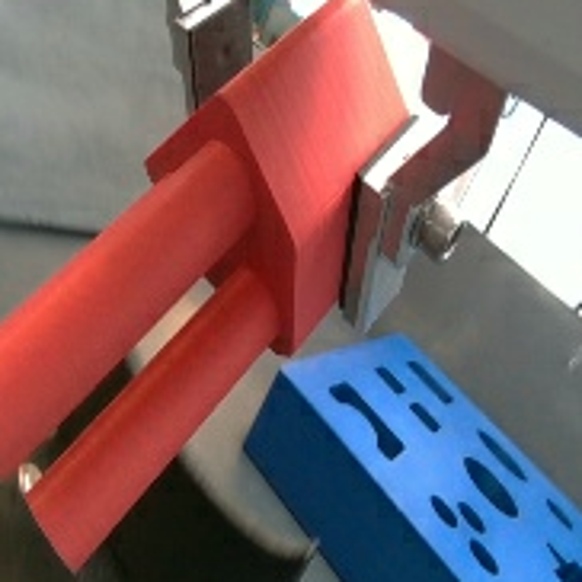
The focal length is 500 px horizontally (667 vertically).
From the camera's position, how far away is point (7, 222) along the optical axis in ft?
1.088

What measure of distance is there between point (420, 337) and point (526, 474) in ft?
0.603

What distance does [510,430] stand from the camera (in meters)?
0.523

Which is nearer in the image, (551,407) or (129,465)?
(129,465)

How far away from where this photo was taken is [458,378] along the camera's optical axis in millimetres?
550

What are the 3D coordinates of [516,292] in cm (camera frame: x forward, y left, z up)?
(53.6, -23.7, -0.2)

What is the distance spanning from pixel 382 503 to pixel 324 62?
0.663ft

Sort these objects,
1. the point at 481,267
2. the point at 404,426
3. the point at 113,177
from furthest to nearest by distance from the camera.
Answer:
the point at 481,267
the point at 113,177
the point at 404,426

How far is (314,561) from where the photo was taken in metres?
0.277

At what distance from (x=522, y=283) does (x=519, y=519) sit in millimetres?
246

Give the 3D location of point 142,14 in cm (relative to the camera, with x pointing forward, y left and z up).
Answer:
(46.6, 14.0, 19.5)

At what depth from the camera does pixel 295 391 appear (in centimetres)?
29.2

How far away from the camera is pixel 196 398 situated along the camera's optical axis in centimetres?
10.9

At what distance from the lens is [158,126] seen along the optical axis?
1.516 feet

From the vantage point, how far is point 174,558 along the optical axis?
18.4 centimetres

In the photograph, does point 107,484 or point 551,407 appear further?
point 551,407

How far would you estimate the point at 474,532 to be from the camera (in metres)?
0.290

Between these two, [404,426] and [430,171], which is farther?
[404,426]

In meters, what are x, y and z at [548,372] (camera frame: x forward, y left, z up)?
(0.516, -0.261, -0.063)

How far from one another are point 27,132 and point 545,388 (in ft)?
1.649

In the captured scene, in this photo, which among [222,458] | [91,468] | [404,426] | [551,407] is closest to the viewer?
[91,468]

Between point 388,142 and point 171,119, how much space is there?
39.9 centimetres

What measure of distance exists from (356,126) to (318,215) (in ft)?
0.067
